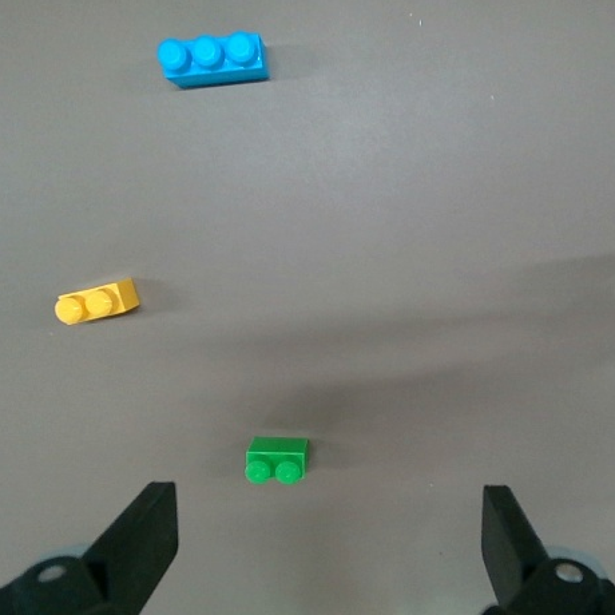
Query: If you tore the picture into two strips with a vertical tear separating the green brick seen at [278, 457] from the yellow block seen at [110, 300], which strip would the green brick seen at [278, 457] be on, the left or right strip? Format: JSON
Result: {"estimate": "right"}
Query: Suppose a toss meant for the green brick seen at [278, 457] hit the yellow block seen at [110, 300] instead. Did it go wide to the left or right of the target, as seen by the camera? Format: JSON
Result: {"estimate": "left"}
